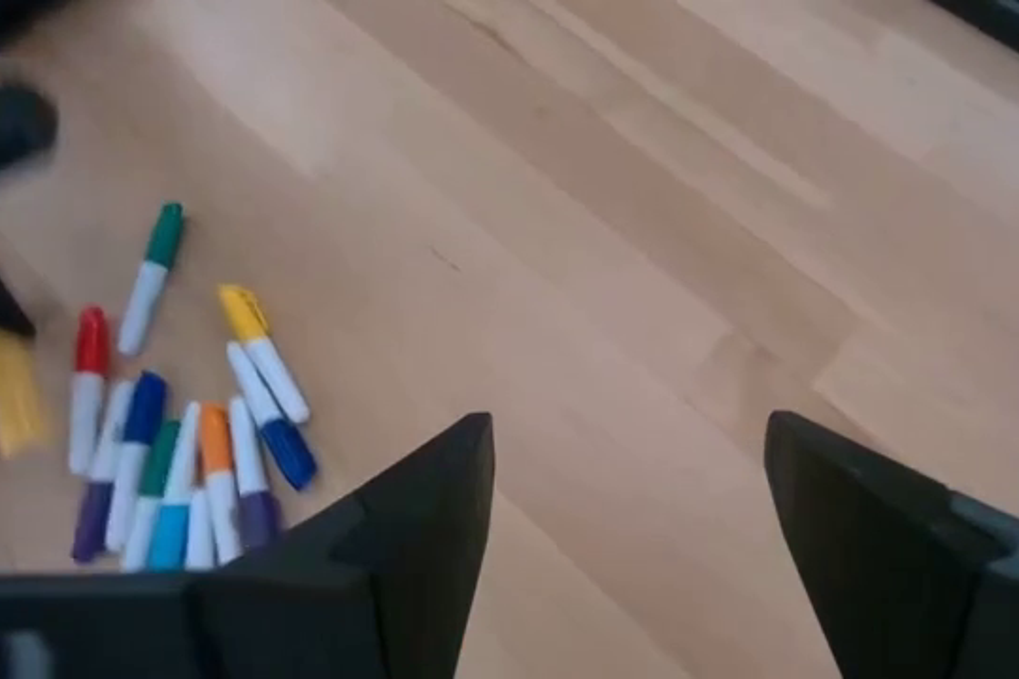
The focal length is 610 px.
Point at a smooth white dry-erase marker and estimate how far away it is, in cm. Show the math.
Pixel: (168, 227)
Endpoints: (124, 353), (179, 204)
Size in pixels = sqrt((179 - 124)**2 + (353 - 204)**2) = 159 px
Physical size ~ 8.7 cm
Depth = focal length * physical size / size in pixels = 610 * 8.7 / 159 = 33.4 cm
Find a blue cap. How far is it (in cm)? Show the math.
Pixel: (148, 398)
Endpoints: (138, 442), (155, 374)
Size in pixels = sqrt((155 - 138)**2 + (442 - 374)**2) = 70 px
Physical size ~ 3.5 cm
Depth = focal length * physical size / size in pixels = 610 * 3.5 / 70 = 30.5 cm
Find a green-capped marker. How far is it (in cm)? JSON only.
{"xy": [153, 481], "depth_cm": 29.7}
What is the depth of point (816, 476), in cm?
8.9
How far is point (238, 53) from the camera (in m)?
0.385
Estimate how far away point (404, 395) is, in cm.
31.3
